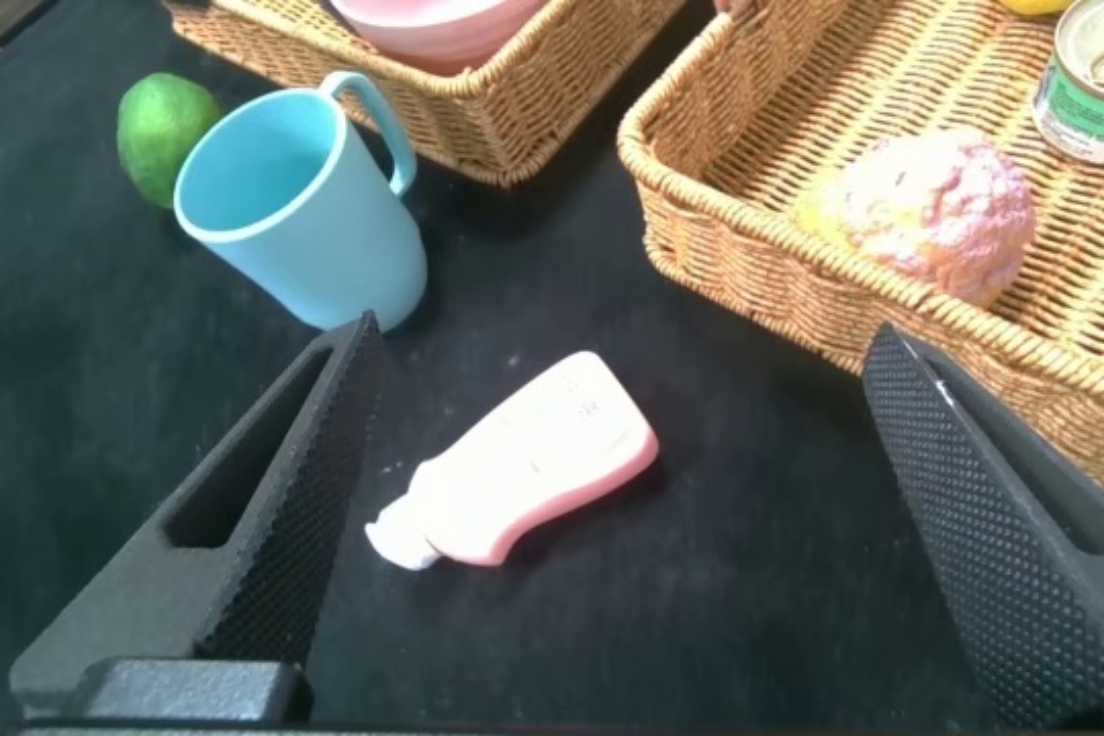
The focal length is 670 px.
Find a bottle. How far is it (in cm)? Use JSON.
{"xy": [528, 461], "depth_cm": 25.0}
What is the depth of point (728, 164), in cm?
31.8
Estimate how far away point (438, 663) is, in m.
0.250
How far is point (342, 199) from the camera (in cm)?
26.4
